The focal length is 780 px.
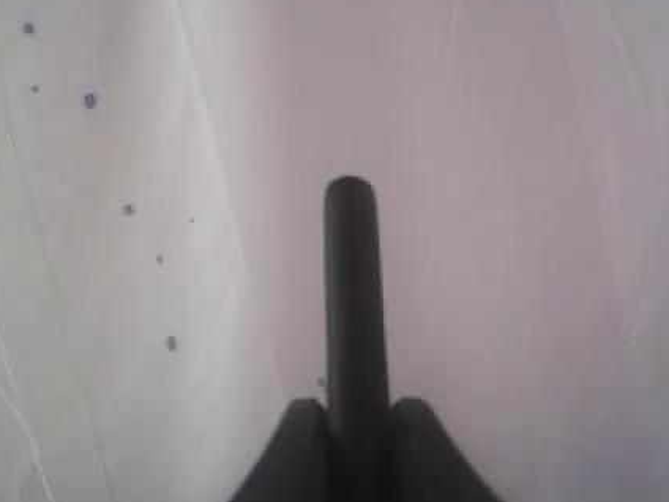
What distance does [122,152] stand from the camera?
0.573 m

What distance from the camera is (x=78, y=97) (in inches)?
22.45

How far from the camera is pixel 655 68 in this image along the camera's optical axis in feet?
1.617

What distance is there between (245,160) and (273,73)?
0.208 ft

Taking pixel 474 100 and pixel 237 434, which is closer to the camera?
pixel 474 100

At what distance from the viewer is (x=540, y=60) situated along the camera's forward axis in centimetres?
50.2

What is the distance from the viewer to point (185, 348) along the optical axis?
590 mm

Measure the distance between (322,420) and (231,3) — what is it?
18.43 inches

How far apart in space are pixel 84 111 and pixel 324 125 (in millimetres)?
180

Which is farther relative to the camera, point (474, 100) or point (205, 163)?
point (205, 163)

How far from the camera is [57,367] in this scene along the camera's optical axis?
618 millimetres

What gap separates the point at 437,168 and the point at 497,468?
223mm

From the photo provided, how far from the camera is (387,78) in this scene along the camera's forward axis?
1.703ft

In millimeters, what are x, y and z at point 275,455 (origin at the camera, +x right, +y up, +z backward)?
(-8, -26, -99)

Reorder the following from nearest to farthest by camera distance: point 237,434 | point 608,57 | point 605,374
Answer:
point 608,57 → point 605,374 → point 237,434

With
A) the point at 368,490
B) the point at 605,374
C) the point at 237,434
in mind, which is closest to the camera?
the point at 368,490

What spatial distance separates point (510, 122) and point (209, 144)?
8.26 inches

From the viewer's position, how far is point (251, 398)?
580mm

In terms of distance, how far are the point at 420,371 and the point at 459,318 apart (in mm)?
49

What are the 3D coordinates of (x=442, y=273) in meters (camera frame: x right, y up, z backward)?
(0.075, -0.016, -0.540)

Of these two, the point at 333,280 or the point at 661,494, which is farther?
the point at 661,494

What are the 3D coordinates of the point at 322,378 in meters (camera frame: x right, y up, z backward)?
(-0.009, -0.093, -0.566)

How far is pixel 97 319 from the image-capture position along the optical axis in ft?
1.982
